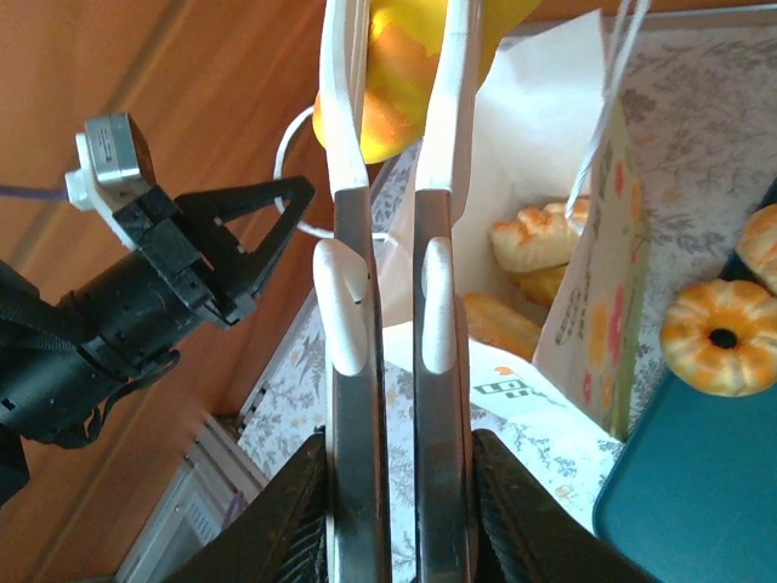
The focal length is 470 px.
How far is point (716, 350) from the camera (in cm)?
34.9
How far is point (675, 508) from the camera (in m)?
0.364
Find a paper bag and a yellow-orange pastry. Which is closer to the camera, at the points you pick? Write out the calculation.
Paper bag: pixel (538, 103), depth ≈ 31.2 cm
Yellow-orange pastry: pixel (719, 330), depth ≈ 36.3 cm
Compare the depths: 31.2 < 36.3
Closer to the camera: paper bag
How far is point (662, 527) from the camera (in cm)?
36.4
